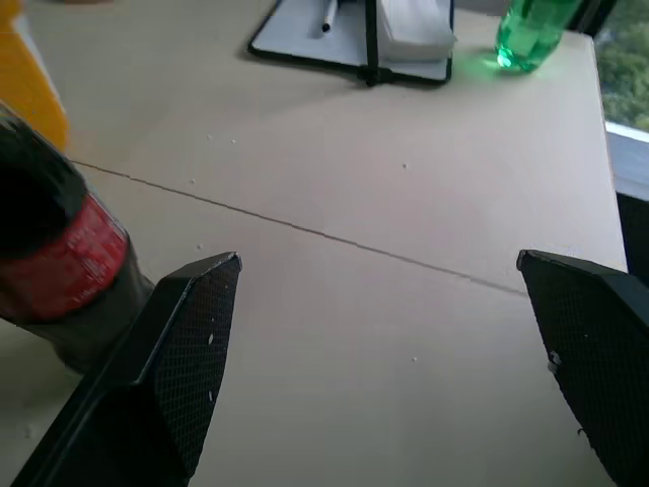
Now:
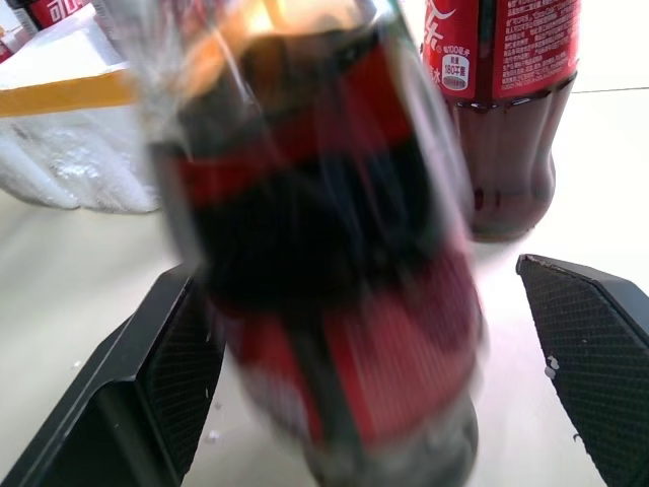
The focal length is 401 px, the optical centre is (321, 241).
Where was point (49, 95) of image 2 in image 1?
out of view
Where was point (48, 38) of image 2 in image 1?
out of view
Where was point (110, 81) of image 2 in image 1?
out of view
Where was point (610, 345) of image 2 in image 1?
on the gripper
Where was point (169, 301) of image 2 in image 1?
on the gripper
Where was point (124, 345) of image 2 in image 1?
on the gripper
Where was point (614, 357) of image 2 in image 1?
on the gripper
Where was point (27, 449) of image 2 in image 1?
on the gripper
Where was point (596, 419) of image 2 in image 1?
on the gripper
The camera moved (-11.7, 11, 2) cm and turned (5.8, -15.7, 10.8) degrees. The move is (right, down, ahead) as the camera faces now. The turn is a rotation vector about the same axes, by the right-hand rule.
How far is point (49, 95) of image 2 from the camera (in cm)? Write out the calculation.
In image 1: out of view, so can't triangulate
Depth: about 19.6 cm
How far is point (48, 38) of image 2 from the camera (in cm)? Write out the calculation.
In image 1: out of view, so can't triangulate
Depth: about 28.2 cm
